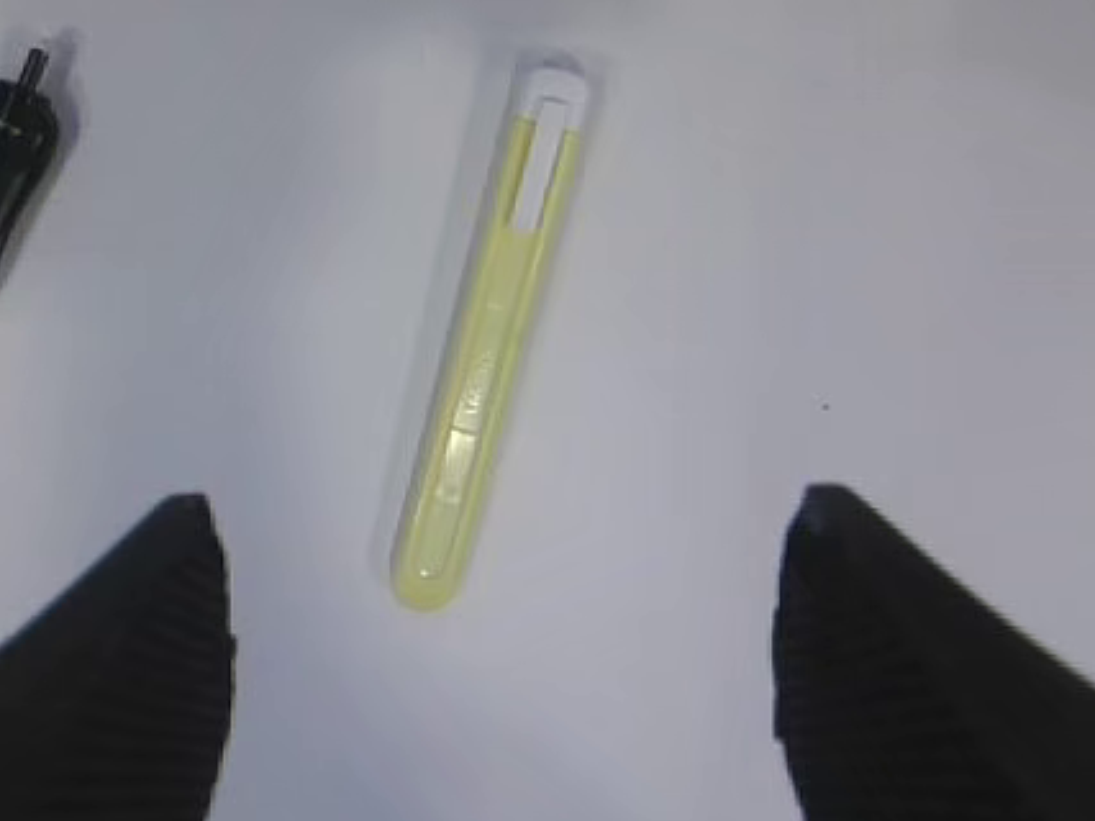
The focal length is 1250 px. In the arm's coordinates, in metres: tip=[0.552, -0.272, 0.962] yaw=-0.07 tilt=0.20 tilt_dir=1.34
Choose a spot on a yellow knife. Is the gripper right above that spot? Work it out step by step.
Yellow knife: pixel (491, 363)
Going straight down, the gripper lands at: (456, 207)
Error right in the picture ≈ 0.007 m
Error up in the picture ≈ -0.035 m
Picture right, in the arm's axes = (cos(yaw), sin(yaw)) = (cos(-0.07), sin(-0.07)) = (0.998, -0.070)
Picture up, in the arm's axes = (-sin(yaw), cos(yaw)) = (0.070, 0.998)
Move = error right × picture right + error up × picture up = 0.007 × (0.998, -0.070) + (-0.035) × (0.070, 0.998) = (0.005, -0.035) m
Target = tip + move = (0.552, -0.272) + (0.005, -0.035) = (0.557, -0.307) m
Distance to move = √(0.005² + (-0.035)²) = 0.035 m
Lined up (within 0.02 m)? 0.035 ≥ 0.02, so no
